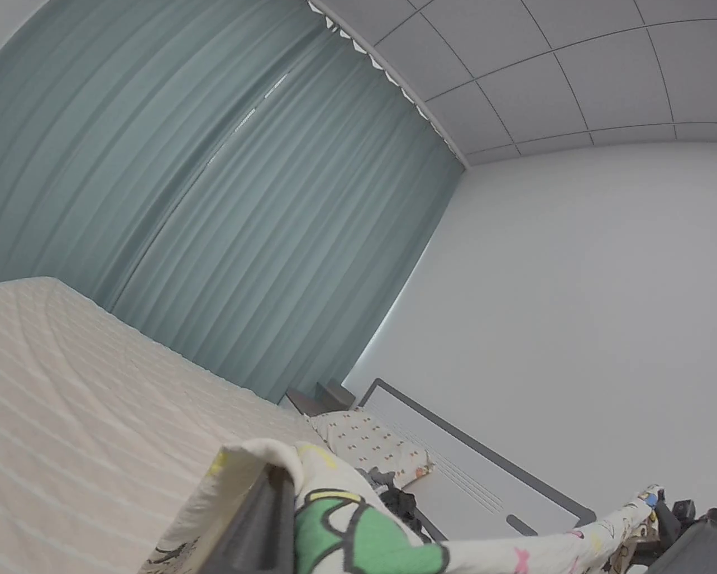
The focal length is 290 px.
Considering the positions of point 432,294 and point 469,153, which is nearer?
point 432,294

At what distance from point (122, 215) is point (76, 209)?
273 mm

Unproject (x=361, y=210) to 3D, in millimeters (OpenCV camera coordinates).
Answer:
(27, -553, 2089)

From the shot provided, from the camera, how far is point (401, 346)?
79.18 inches

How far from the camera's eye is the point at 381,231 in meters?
2.21

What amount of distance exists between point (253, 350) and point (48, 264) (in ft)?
4.47

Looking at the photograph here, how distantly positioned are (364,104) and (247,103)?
0.90 meters

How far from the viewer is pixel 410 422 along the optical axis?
5.094 feet

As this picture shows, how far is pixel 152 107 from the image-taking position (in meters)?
1.23

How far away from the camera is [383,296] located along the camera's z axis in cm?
229.7

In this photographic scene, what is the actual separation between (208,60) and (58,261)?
1.50 metres

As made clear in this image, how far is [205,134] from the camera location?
1423 millimetres

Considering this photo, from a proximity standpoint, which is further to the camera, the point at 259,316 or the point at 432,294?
the point at 432,294

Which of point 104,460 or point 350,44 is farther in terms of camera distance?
point 350,44

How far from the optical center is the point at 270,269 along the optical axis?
69.38 inches

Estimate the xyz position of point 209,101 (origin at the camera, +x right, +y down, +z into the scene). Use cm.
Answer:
(-83.0, -113.2, 140.7)

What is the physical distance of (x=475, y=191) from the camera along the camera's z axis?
2408mm

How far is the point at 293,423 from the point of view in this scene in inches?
56.48

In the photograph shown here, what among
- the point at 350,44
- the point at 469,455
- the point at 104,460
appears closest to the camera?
the point at 104,460

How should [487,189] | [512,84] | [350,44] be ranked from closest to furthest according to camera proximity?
[512,84] < [350,44] < [487,189]

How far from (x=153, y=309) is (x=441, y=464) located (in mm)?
1757

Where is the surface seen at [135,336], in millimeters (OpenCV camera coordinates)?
(-1020, 225, 1068)

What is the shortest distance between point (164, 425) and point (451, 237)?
2242 mm
